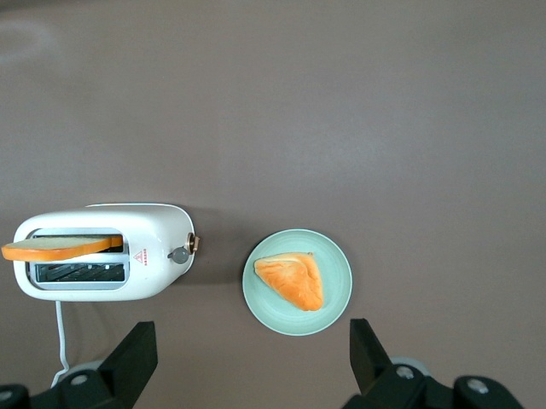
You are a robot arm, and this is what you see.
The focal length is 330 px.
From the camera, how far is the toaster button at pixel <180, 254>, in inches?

18.8 inches

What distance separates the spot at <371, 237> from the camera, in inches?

24.5 inches

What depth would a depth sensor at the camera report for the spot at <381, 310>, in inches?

24.8 inches

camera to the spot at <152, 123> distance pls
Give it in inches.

24.1 inches

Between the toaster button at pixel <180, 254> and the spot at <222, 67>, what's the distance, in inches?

13.9 inches

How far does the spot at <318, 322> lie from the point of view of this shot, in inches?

24.4 inches

